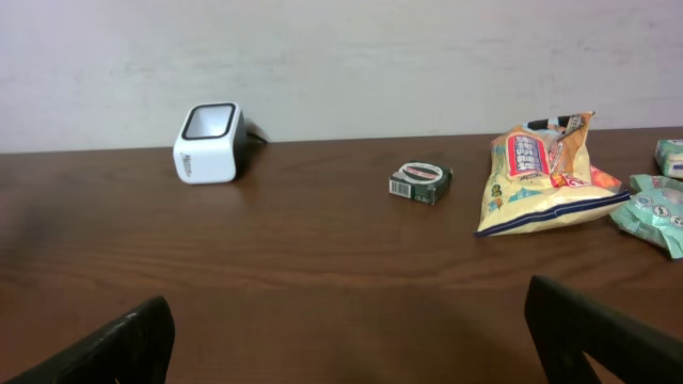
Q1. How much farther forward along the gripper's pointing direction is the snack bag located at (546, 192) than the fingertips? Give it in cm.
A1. 24.5 centimetres

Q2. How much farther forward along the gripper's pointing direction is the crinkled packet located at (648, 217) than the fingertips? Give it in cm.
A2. 22.0 centimetres

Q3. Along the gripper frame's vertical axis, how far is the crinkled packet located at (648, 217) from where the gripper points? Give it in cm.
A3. Down by 8.9 centimetres

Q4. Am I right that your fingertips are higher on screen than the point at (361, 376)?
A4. Yes

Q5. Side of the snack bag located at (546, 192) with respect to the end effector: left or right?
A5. Right

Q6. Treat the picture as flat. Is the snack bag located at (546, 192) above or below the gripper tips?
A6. Above

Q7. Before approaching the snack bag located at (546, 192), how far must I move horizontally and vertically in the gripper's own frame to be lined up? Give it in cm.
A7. Right by 20.9 centimetres, down by 7.5 centimetres

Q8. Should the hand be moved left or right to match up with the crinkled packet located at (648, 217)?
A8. Right

